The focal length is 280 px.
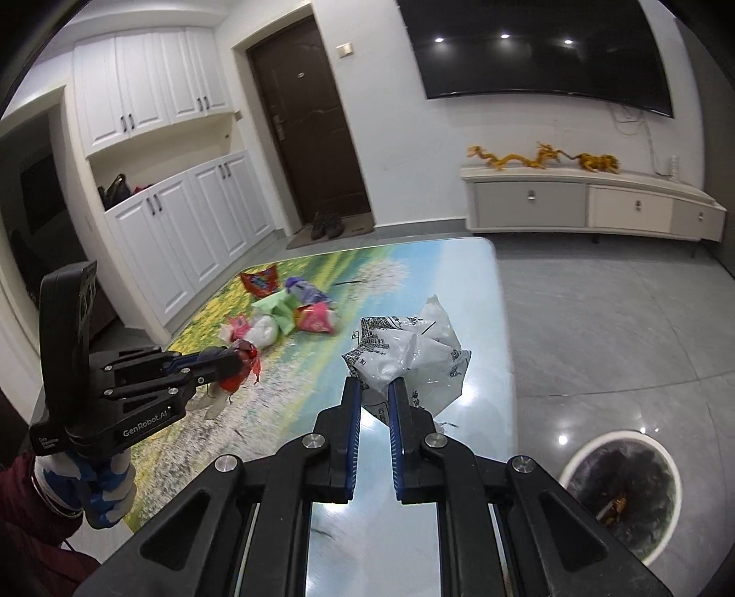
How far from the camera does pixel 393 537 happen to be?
5.97 inches

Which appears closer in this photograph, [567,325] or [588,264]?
[567,325]

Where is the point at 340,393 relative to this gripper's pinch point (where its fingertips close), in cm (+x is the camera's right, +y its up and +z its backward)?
(-3.5, -4.5, -14.8)

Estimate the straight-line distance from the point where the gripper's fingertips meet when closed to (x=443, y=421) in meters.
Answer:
0.123

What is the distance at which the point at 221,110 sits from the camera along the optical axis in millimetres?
1679

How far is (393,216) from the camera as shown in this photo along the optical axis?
1.726 metres

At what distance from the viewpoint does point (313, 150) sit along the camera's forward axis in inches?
84.71

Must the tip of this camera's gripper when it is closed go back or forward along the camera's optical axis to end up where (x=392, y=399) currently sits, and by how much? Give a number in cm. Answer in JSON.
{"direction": "back", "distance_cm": 2.4}

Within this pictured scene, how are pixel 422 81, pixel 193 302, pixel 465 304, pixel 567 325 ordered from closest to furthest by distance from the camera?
pixel 465 304, pixel 567 325, pixel 422 81, pixel 193 302

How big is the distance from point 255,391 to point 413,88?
159.8cm

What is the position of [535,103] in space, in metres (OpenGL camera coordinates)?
(0.847, 1.097, -0.993)

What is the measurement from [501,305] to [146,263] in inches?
74.26

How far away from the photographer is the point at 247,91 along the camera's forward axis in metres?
1.739

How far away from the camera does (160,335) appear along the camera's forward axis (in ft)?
4.738

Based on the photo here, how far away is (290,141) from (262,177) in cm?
41.3

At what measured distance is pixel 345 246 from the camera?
6.204ft

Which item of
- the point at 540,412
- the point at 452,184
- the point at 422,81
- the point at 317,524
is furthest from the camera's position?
the point at 452,184

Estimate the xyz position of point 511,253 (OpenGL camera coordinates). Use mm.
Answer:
(704, 303, -1306)

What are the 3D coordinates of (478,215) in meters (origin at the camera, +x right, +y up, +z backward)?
(0.506, 0.470, -1.254)

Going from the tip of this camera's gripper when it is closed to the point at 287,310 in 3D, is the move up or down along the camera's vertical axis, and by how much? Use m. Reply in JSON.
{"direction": "up", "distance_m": 0.040}

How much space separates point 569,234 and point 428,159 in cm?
94.3

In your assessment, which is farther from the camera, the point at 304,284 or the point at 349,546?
the point at 304,284

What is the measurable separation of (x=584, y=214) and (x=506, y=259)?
1.625 ft

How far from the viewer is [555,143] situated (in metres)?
1.090

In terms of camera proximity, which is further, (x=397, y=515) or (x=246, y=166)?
(x=246, y=166)

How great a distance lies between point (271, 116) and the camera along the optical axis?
6.626 feet

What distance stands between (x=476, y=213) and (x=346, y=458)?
138.2 cm
